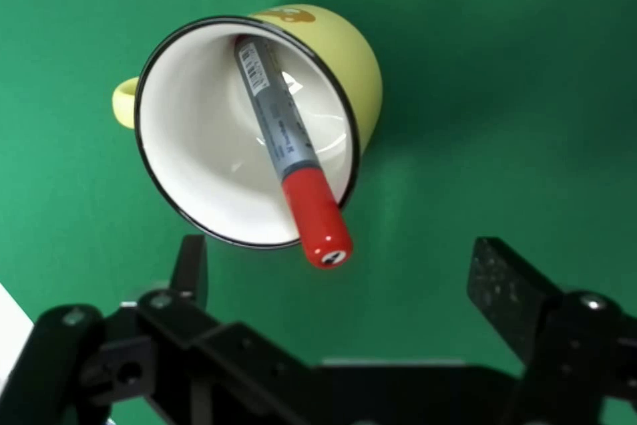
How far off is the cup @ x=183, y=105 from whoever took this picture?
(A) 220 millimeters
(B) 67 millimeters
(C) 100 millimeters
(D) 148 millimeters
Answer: (A)
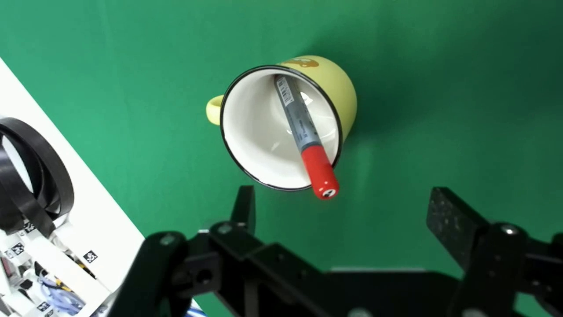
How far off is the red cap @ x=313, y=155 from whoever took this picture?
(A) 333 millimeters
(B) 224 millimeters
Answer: (B)
